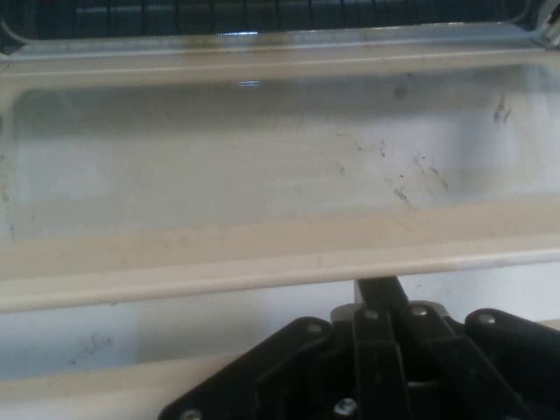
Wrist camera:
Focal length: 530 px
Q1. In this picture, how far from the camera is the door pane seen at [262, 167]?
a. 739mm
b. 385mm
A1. b

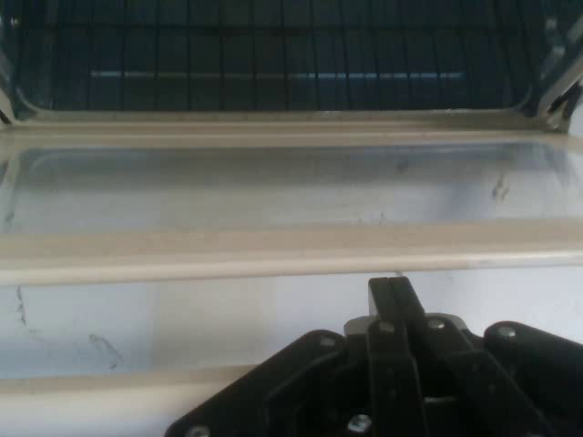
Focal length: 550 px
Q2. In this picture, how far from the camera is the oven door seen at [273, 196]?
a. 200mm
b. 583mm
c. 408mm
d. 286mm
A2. c

